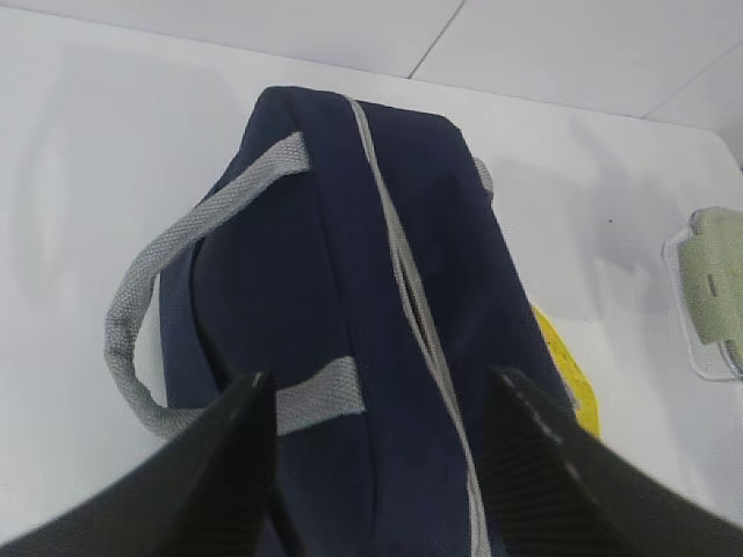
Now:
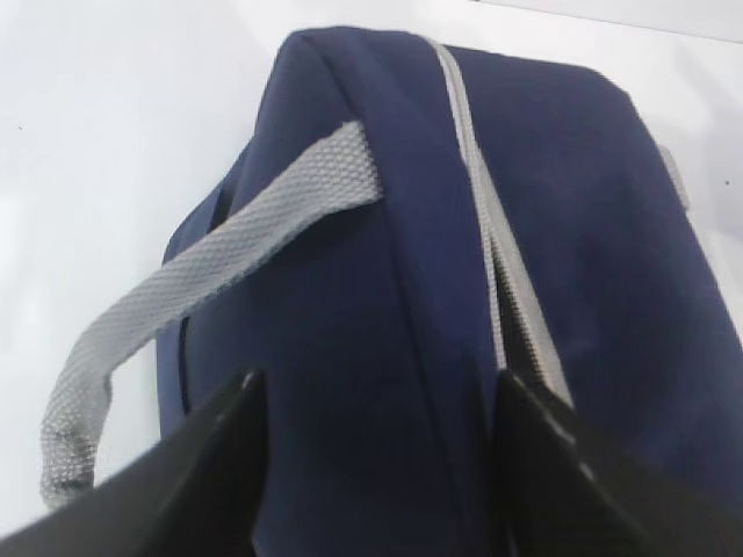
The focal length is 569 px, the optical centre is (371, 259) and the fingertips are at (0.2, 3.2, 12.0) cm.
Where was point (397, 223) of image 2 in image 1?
[321, 183]
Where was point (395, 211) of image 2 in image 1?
[320, 177]
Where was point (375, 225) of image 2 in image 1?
[308, 183]
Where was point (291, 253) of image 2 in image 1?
[263, 199]
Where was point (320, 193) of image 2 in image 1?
[278, 165]
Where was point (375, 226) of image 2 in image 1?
[308, 184]
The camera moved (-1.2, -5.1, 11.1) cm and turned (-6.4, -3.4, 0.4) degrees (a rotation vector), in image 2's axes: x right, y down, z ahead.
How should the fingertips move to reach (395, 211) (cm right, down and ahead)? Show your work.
Same point in image 1: (320, 177)
Lens distortion: small
Without the rotation = (320, 177) rotated by (6.4, 3.4, -0.4) degrees = (352, 111)
Disparity in y = 111 − 211 = -100 px
Pixels from centre = 111 − 259 = -148 px
Depth = (focal length × move down − pixels from centre × move ahead) / disparity = (569 × (-5.1) − (-148) × 11.1) / (-100) = (-2901.9 − (-1642.8)) / (-100) = -1259.1 / (-100) = 12.6 cm
Right of the camera = (x − centre x) × depth / focal length = (395 − 371) × 12.6 / 569 = 0.5 cm
Down from the camera = (y − centre y) × depth / focal length = (211 − 259) × 12.6 / 569 = -1.1 cm
Offset = (right, down, depth) − fingertips = (0.5, -1.1, 12.6) − (0.2, 3.2, 12.0) = (0.3, -4.3, 0.6) cm
Would the fingertips close on that exact spot? no
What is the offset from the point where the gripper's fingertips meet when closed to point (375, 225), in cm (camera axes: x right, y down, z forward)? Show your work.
Same point in image 1: (308, 183)
Lens distortion: small
Without the rotation = (308, 183) rotated by (6.4, 3.4, -0.4) degrees = (340, 118)
Disparity in y = 118 − 225 = -107 px
Pixels from centre = 118 − 259 = -141 px
Depth = (focal length × move down − pixels from centre × move ahead) / disparity = (569 × (-5.1) − (-141) × 11.1) / (-107) = (-2901.9 − (-1565.1)) / (-107) = -1336.8 / (-107) = 12.5 cm
Right of the camera = (x − centre x) × depth / focal length = (375 − 371) × 12.5 / 569 = 0.1 cm
Down from the camera = (y − centre y) × depth / focal length = (225 − 259) × 12.5 / 569 = -0.7 cm
Offset = (right, down, depth) − fingertips = (0.1, -0.7, 12.5) − (0.2, 3.2, 12.0) = (-0.1, -3.9, 0.5) cm
Would the fingertips close on that exact spot? no
